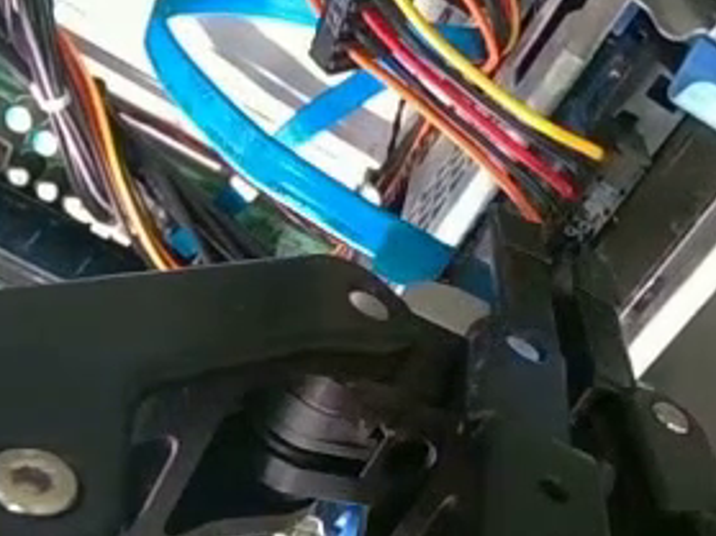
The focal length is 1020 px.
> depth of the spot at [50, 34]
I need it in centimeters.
24.4 centimetres
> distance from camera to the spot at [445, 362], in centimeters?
12.0 centimetres
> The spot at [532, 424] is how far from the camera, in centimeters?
10.6 centimetres
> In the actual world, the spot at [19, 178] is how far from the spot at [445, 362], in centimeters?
22.9 centimetres
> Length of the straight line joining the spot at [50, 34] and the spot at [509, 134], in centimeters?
13.2 centimetres
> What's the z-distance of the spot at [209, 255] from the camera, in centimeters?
27.6 centimetres
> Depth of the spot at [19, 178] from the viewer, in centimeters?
31.7 centimetres
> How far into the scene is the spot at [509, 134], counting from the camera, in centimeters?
15.7 centimetres
